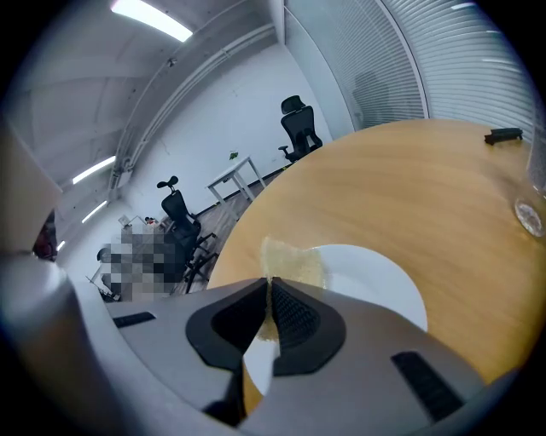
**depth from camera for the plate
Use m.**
0.09 metres, roughly.

